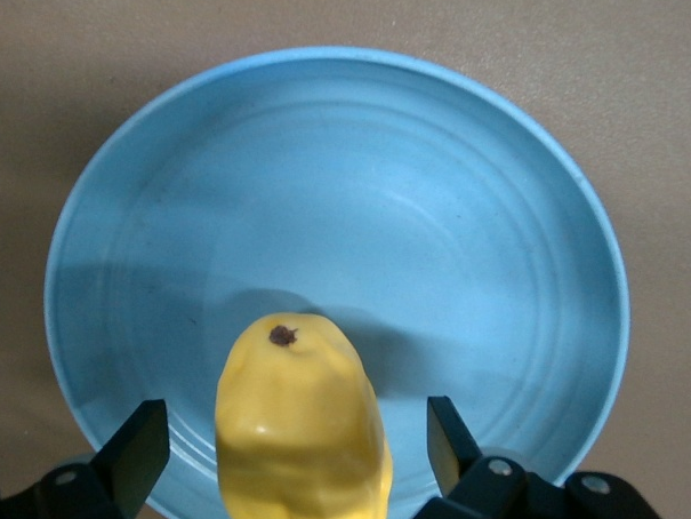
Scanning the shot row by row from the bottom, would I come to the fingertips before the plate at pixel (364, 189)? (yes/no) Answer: yes
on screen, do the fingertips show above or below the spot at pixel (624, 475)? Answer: above
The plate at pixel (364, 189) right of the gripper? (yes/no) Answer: yes
